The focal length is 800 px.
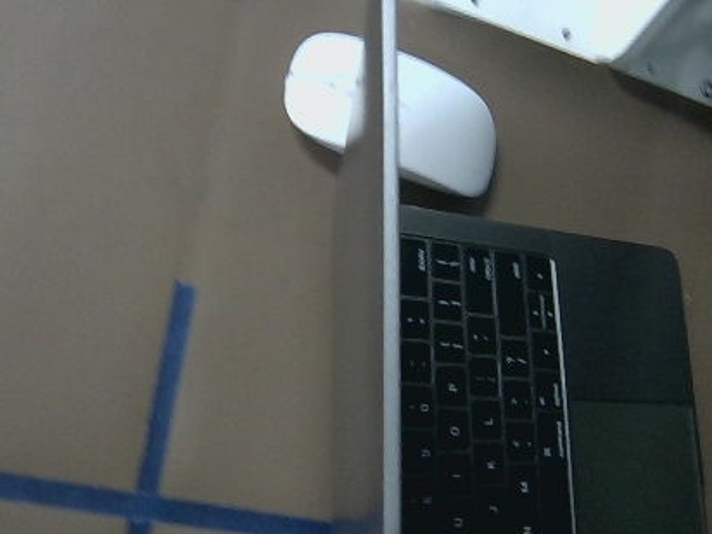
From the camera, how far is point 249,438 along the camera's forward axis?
0.341 metres

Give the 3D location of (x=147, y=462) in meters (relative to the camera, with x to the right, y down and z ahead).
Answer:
(-0.084, 0.078, 0.322)

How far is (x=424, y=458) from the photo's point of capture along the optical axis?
334 millimetres

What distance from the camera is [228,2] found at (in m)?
0.381

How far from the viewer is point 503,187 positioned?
0.419m

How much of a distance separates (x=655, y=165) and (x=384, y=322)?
1.057ft

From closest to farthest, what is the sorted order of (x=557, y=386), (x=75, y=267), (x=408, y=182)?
(x=75, y=267), (x=557, y=386), (x=408, y=182)

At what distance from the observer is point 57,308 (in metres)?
0.320

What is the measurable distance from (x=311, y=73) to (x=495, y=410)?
0.174 metres

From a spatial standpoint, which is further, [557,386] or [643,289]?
[643,289]

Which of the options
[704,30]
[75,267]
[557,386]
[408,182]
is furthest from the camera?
[704,30]

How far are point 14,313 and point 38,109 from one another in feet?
0.288

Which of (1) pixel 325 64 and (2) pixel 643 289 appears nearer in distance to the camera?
(1) pixel 325 64

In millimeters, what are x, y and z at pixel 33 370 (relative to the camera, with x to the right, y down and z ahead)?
(-126, 41, 312)

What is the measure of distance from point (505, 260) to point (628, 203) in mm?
109

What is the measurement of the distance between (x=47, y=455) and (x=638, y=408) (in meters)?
0.265

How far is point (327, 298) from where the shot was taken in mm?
370

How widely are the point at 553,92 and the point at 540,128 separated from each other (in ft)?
0.082

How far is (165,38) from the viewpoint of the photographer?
0.364 m

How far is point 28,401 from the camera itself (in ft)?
1.013

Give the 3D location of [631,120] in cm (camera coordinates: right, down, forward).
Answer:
(15.5, -8.3, 45.8)

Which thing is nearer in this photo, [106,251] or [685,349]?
[106,251]

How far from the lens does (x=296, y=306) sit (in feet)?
1.189
